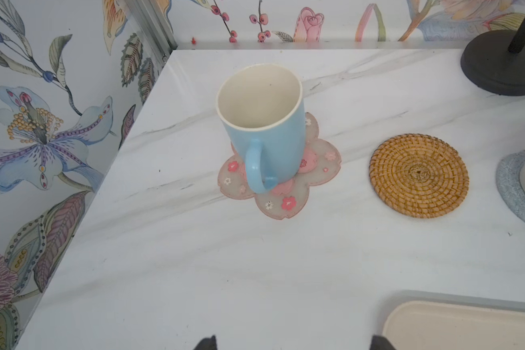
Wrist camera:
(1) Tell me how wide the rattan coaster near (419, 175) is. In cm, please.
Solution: 11 cm
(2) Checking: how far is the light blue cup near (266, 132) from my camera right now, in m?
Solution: 0.23 m or so.
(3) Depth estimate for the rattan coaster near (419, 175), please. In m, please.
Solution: The depth is 0.31 m.
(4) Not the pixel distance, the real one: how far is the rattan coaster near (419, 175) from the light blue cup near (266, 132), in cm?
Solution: ~19 cm
